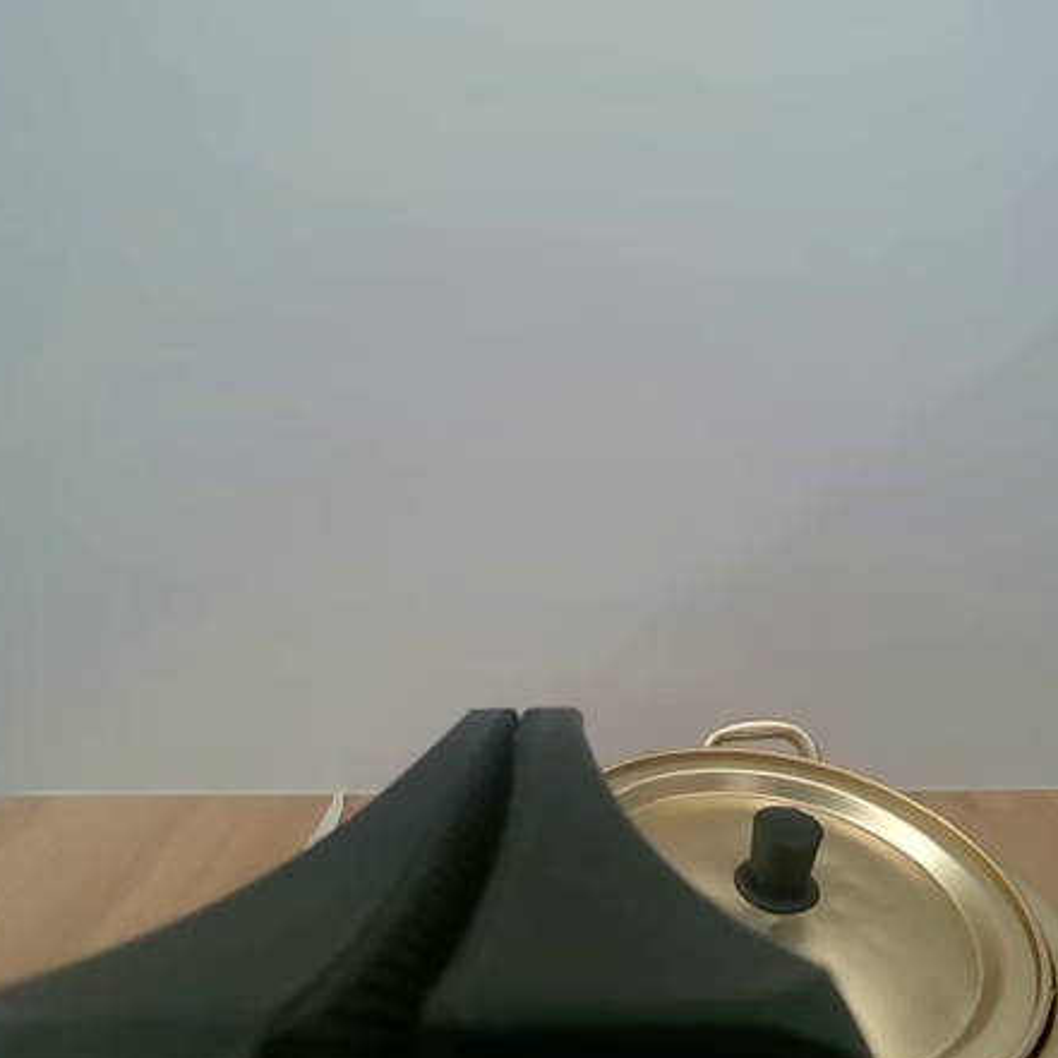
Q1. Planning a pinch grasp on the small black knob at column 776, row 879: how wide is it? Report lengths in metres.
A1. 0.021m

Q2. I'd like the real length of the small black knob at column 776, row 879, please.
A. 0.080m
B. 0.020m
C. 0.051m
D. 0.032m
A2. D. 0.032m

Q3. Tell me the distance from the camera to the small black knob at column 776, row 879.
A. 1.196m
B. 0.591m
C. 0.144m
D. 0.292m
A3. D. 0.292m

